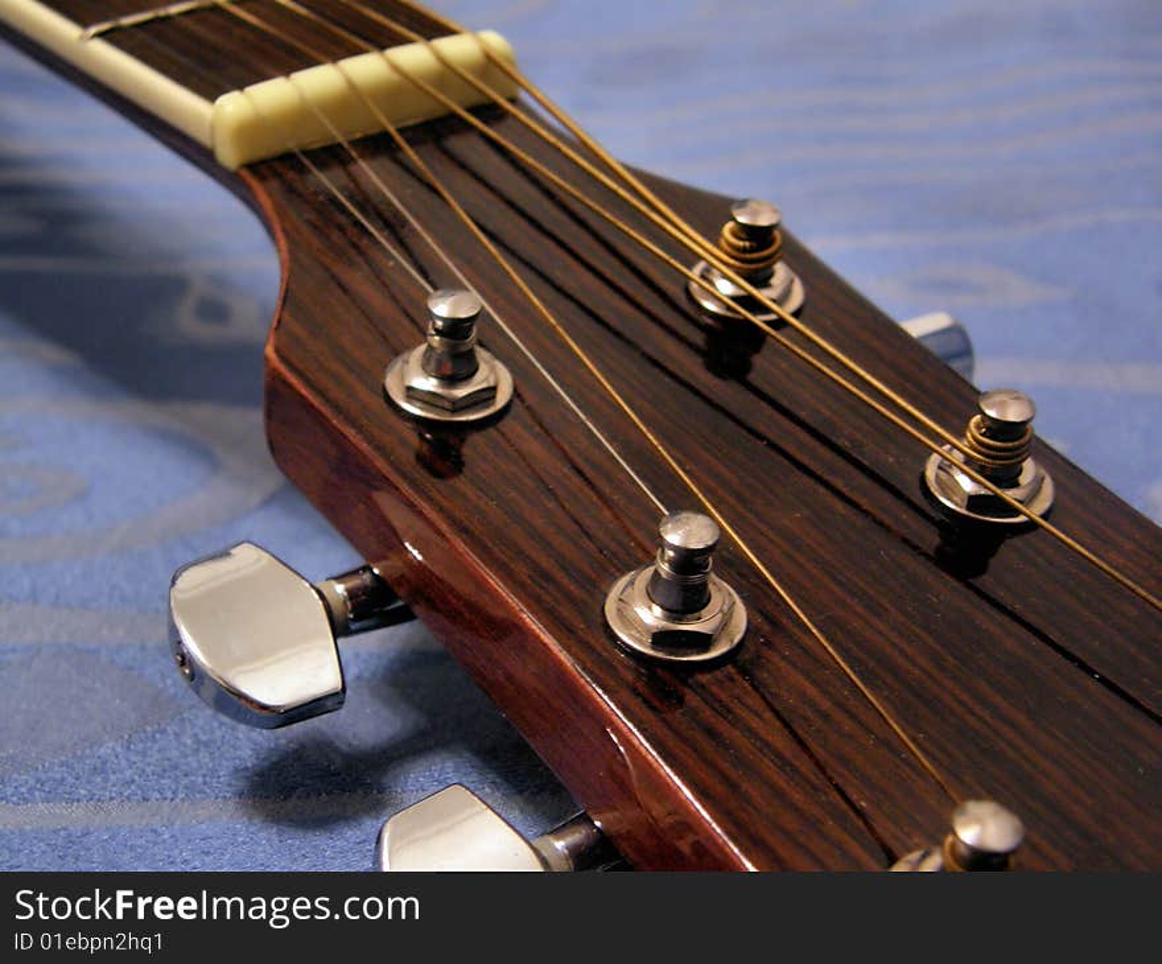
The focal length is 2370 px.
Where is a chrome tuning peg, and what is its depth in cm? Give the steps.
Pixel: (483, 839)
Edge pixels: (380, 831), (615, 852)
Span in the image = sqrt((615 - 380)**2 + (852 - 831)**2) = 236 px
Actual span ~ 2.7 cm
Distance = focal length * actual span / span in the image = 2370 * 2.7 / 236 = 27.1 cm
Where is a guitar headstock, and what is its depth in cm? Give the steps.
Pixel: (774, 481)
Edge pixels: (246, 177), (1144, 837)
Span in the image = sqrt((1144 - 246)**2 + (837 - 177)**2) = 1114 px
Actual span ~ 13.9 cm
Distance = focal length * actual span / span in the image = 2370 * 13.9 / 1114 = 29.6 cm
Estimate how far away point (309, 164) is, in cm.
36.1
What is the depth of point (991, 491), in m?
0.300
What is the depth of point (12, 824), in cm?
32.4
